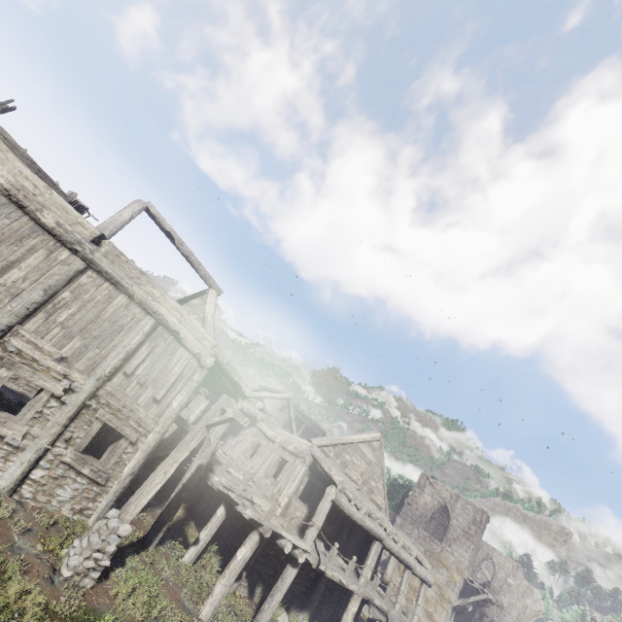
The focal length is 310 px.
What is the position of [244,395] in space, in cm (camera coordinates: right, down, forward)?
(-250, 316, 1169)

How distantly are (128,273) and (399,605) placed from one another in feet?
64.6

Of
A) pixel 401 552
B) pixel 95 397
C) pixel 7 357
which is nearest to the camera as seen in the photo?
pixel 7 357

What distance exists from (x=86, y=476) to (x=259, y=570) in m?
8.32

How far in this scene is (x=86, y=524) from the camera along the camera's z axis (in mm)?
8516

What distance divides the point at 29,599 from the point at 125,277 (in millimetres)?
6865

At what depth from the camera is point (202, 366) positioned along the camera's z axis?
10500 mm

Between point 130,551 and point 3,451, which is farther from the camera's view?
point 130,551

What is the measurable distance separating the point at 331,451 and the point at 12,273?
46.4ft

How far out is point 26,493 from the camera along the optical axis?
7.57 meters

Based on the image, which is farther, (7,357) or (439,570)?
(439,570)

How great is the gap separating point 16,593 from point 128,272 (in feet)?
22.7

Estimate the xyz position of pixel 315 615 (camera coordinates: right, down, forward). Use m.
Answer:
(0.21, 14.55, 14.85)

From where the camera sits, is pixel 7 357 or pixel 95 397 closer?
pixel 7 357

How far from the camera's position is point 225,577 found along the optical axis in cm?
932

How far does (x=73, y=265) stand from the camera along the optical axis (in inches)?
312

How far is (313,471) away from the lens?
1462cm

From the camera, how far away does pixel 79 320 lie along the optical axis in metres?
8.12

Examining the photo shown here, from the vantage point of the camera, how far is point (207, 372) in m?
10.5

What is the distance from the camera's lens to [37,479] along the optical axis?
25.3 feet

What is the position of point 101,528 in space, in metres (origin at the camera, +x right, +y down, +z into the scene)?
(-4.80, 4.98, 7.12)

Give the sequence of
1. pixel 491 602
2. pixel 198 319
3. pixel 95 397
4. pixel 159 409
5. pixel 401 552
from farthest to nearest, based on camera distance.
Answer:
1. pixel 491 602
2. pixel 401 552
3. pixel 198 319
4. pixel 159 409
5. pixel 95 397

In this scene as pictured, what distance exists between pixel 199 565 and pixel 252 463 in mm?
4661
